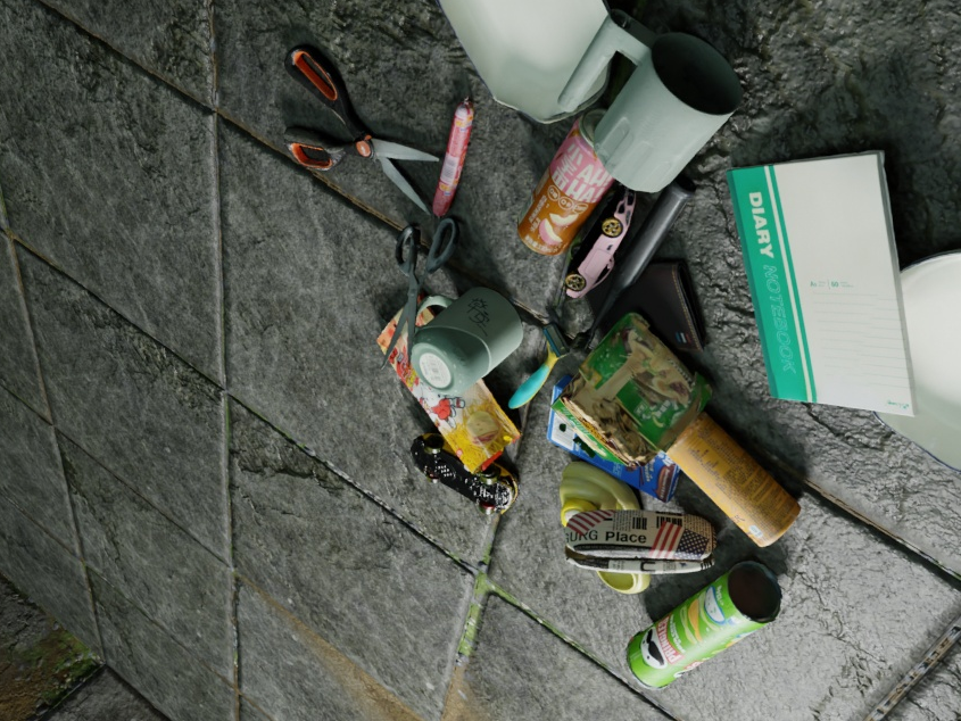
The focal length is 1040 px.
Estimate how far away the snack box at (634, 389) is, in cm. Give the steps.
Edge pixels: (590, 352), (677, 438)
Physical size across the view ≈ 12.0 cm
Apparent size = √((677 - 590)² + (438 - 352)²) = 122 px
Depth = focal length × physical size / apparent size = 1040 × 12.0 / 122 = 102.3 cm
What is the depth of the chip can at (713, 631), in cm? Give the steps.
Edge pixels: (634, 675), (776, 576)
Physical size across the view ≈ 19.6 cm
Apparent size = √((776 - 634)² + (675 - 576)²) = 173 px
Depth = focal length × physical size / apparent size = 1040 × 19.6 / 173 = 117.8 cm
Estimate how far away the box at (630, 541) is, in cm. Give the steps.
Edge pixels: (564, 537), (716, 544)
Physical size across the view ≈ 16.2 cm
Apparent size = √((716 - 564)² + (544 - 537)²) = 152 px
Depth = focal length × physical size / apparent size = 1040 × 16.2 / 152 = 110.8 cm
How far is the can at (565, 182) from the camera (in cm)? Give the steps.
Edge pixels: (604, 110), (524, 244)
Physical size across the view ≈ 14.2 cm
Apparent size = √((604 - 524)² + (244 - 110)²) = 156 px
Depth = focal length × physical size / apparent size = 1040 × 14.2 / 156 = 94.7 cm
